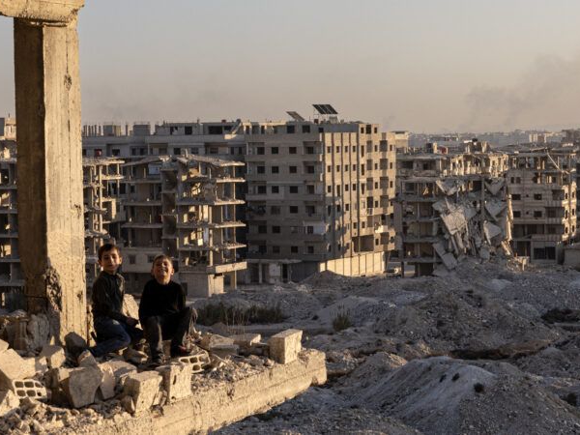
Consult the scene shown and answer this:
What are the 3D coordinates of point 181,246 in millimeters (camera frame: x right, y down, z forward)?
(-4329, 1135, 57359)

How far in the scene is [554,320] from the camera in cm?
4444

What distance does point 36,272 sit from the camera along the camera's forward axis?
15.7m

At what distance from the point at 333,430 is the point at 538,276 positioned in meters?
37.4

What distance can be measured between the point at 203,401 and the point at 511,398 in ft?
24.9

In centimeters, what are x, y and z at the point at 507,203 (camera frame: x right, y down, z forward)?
(974, -63, 6416)

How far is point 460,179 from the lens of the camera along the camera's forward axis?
2502 inches

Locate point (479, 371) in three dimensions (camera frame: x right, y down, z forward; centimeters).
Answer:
(304, 247, 2295)

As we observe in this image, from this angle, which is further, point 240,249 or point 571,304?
point 240,249

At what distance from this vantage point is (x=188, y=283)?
57323mm

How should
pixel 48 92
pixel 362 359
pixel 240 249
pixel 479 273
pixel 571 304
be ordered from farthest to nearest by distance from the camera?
pixel 240 249 > pixel 479 273 > pixel 571 304 > pixel 362 359 > pixel 48 92

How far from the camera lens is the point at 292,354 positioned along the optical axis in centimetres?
1780

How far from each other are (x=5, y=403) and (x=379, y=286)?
38303mm

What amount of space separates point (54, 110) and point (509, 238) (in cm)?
5090

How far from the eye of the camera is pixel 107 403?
46.6ft

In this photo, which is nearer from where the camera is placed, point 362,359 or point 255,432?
point 255,432

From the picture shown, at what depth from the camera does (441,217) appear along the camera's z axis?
6106 cm

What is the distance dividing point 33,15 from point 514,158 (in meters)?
63.7

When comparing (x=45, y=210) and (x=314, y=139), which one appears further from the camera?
(x=314, y=139)

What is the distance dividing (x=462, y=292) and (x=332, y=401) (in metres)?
24.5

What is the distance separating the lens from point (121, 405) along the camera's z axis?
14247mm

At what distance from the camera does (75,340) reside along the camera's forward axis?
15.7 metres

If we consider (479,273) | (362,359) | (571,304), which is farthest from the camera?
(479,273)
